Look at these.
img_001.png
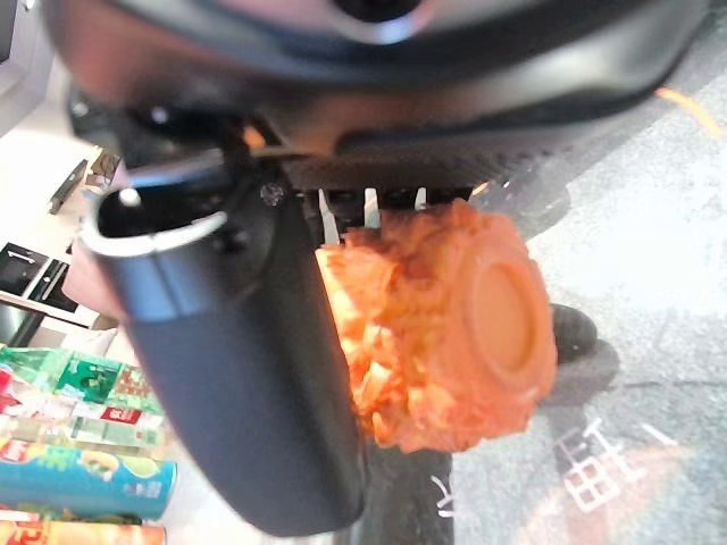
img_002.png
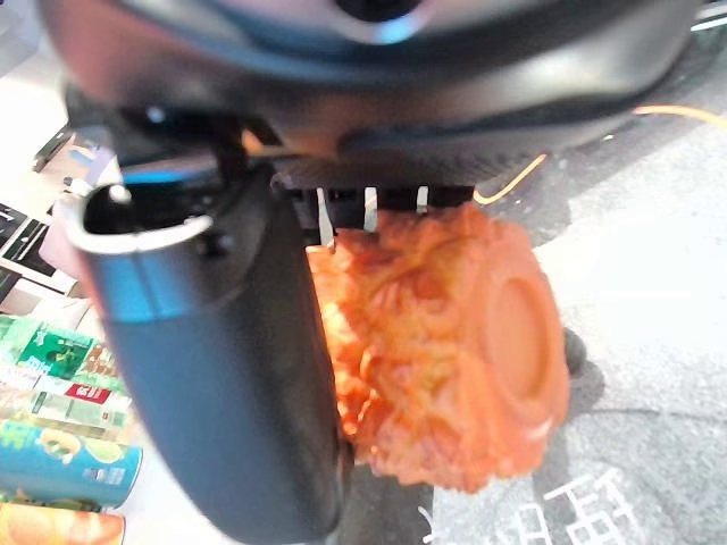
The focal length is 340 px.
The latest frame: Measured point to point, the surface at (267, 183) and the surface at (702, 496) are 16.0 cm apart.
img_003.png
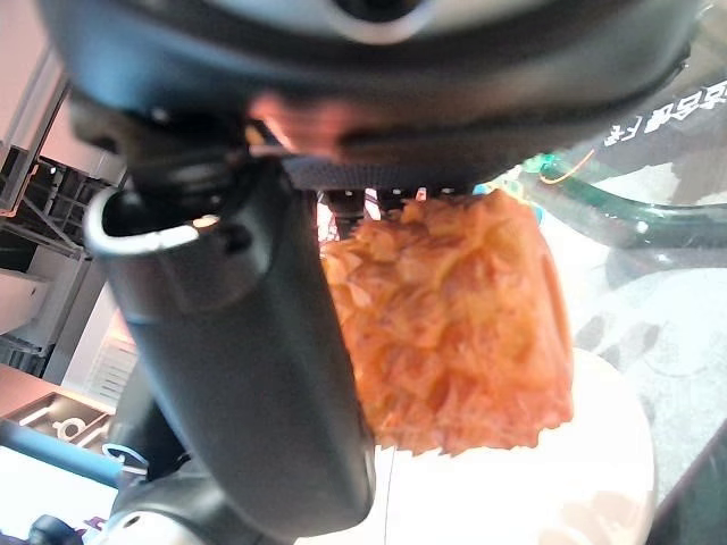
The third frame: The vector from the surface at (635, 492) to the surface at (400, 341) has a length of 22.9 cm.
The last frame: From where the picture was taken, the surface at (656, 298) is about 27.5 cm away.
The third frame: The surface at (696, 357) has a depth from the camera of 22.9 cm.
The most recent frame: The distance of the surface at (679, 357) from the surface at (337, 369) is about 28.8 cm.
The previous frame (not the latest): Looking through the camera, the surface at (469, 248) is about 8.0 cm away.
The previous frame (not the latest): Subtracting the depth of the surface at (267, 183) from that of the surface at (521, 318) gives 3.2 cm.
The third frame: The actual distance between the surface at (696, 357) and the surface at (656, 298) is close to 6.0 cm.
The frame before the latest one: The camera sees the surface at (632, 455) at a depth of 12.6 cm.
